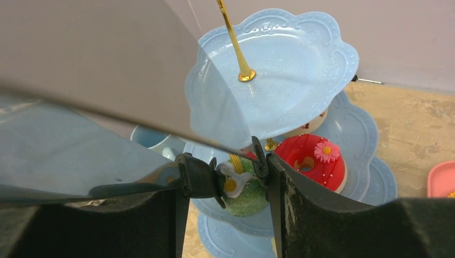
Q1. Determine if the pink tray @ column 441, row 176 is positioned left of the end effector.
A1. No

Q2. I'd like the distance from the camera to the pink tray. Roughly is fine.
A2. Roughly 27 centimeters

